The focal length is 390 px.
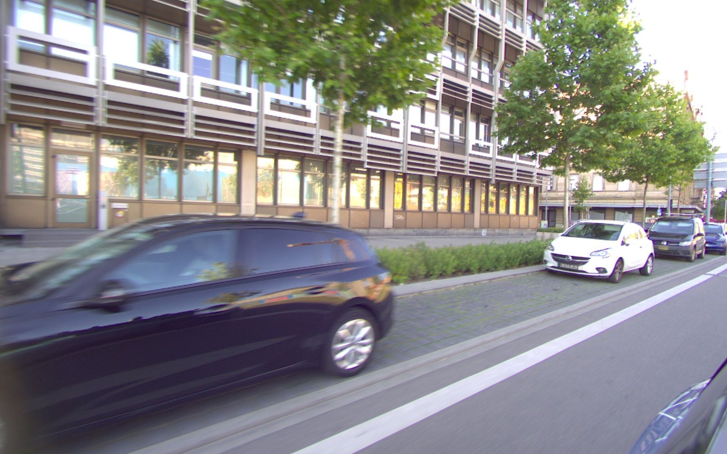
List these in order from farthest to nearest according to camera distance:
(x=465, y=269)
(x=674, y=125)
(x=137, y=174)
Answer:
(x=674, y=125), (x=137, y=174), (x=465, y=269)

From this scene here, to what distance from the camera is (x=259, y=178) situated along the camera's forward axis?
16006 mm

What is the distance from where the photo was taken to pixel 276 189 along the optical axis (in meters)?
16.2

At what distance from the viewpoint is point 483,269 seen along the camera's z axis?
10041 mm

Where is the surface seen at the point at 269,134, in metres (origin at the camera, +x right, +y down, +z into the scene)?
(-3.83, -3.63, 15.82)

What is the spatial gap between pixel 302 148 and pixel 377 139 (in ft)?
11.7

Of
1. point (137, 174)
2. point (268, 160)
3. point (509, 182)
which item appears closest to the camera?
point (137, 174)

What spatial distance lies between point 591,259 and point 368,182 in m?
11.5

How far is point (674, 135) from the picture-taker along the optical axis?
1934 cm

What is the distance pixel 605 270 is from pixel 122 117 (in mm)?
13877

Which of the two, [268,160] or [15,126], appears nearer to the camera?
[15,126]

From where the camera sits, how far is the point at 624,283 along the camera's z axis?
8971 mm

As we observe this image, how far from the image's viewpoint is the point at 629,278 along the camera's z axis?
1001 centimetres

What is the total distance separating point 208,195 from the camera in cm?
1462

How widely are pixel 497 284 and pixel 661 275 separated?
5.83 m

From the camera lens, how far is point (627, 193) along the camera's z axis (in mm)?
49213

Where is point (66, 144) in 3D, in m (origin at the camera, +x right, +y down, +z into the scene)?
(-9.23, -2.48, 11.97)

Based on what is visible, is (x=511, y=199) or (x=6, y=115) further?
(x=511, y=199)

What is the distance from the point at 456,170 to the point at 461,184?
2.77 meters

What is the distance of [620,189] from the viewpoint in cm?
4966

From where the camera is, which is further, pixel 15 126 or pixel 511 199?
pixel 511 199

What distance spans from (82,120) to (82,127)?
3.32 feet

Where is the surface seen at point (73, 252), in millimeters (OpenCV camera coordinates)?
(-2439, 204, 3257)
